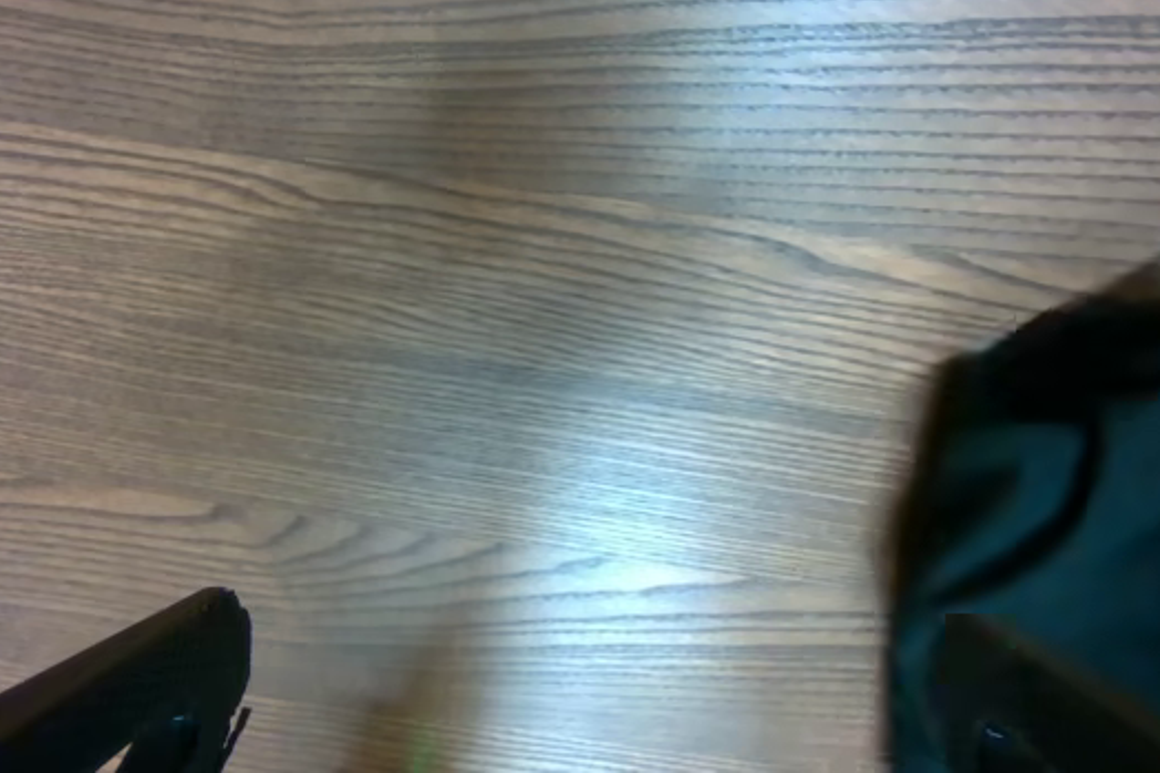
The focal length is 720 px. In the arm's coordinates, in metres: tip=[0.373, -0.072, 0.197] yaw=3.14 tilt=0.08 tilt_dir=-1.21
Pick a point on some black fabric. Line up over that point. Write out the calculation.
Black fabric: pixel (1105, 499)
Spot straight below the gripper: (607, 269)
Offset right in the picture ≈ 0.198 m
Offset up in the picture ≈ -0.081 m
Picture right, in the arm's axes = (cos(yaw), sin(yaw)) = (cos(3.14), sin(3.14)) = (-1.000, 0.002)
Picture up, in the arm's axes = (-sin(yaw), cos(yaw)) = (-0.002, -1.000)
Move = offset right × picture right + offset up × picture up = 0.198 × (-1.000, 0.002) + (-0.081) × (-0.002, -1.000) = (-0.198, 0.081) m
Goal = tip + move = (0.373, -0.072) + (-0.198, 0.081) = (0.175, 0.009) m
Distance to move = √((-0.198)² + 0.081²) = 0.214 m
Already lined up (within 0.02 m)? 0.214 ≥ 0.02, so no
